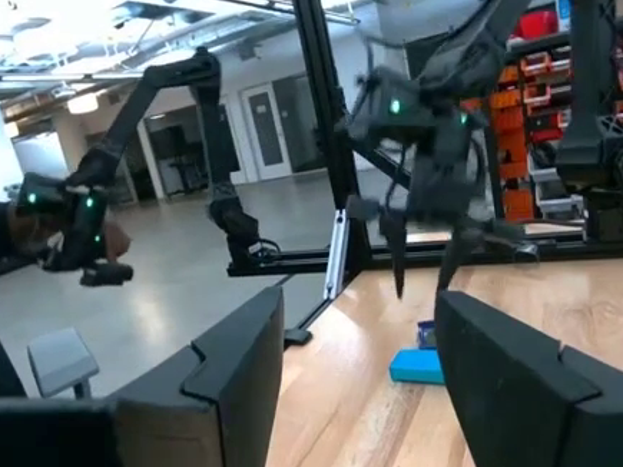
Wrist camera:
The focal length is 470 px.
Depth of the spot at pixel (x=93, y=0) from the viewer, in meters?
4.514 m
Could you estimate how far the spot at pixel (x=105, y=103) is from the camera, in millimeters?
5270 mm
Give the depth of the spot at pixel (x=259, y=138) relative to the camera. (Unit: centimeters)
540.6 cm
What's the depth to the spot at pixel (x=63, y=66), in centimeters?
505.9 cm
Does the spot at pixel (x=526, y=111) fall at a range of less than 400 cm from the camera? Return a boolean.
true
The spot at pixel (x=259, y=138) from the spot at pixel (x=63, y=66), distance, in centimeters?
228.8 cm
